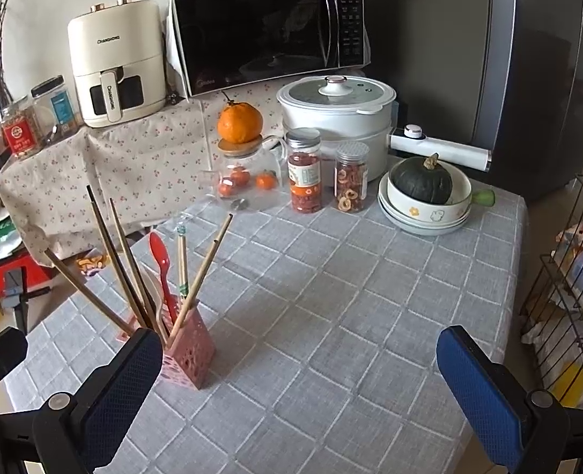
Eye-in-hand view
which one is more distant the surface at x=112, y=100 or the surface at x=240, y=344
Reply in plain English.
Of the surface at x=112, y=100 and the surface at x=240, y=344, the more remote from the camera is the surface at x=112, y=100.

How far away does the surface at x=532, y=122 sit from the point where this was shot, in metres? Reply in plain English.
Looking through the camera, the surface at x=532, y=122 is about 0.67 metres away.

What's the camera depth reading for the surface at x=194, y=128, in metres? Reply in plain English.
In this image, the depth of the surface at x=194, y=128 is roughly 0.74 metres.

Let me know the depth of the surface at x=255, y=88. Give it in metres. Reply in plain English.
The camera is separated from the surface at x=255, y=88 by 0.74 metres.

